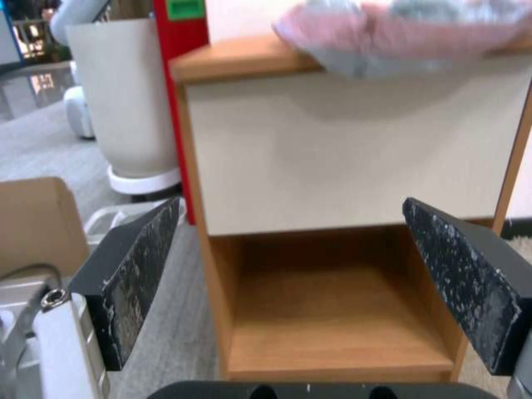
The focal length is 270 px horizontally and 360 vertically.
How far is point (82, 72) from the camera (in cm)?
84.9
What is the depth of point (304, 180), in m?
0.316
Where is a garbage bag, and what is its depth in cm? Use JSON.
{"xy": [399, 30], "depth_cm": 22.1}
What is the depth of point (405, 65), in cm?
23.6
